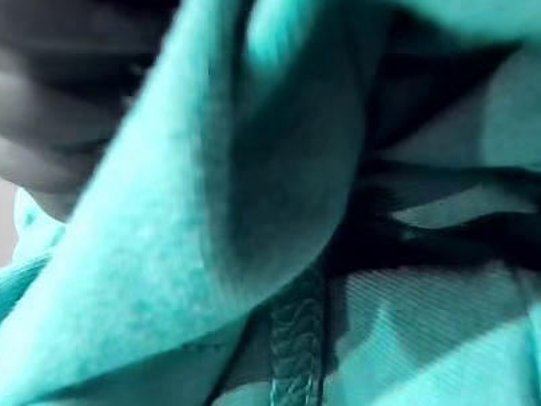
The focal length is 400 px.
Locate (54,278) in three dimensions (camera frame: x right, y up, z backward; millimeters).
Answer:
(-27, -10, -54)

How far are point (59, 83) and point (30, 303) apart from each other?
0.095 ft

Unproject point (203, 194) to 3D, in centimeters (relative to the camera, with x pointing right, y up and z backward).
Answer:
(-0.7, 0.1, -4.4)

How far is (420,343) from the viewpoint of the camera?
0.060 meters

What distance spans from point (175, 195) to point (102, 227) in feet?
0.038

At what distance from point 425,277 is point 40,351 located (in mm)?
54

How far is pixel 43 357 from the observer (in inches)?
2.08

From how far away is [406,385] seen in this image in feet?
0.196

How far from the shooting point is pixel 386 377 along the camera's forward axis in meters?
0.062

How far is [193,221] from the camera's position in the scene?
44 mm

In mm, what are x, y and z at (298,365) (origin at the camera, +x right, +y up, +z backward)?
(5, -26, -64)

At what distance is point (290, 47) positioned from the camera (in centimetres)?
4.1

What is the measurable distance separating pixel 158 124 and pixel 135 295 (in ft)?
0.067

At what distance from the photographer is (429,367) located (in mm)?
58

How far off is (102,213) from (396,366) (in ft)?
0.156

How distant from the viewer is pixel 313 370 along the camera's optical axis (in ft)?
0.211

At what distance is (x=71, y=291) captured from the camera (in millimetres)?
52

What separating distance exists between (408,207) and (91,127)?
4.7 cm
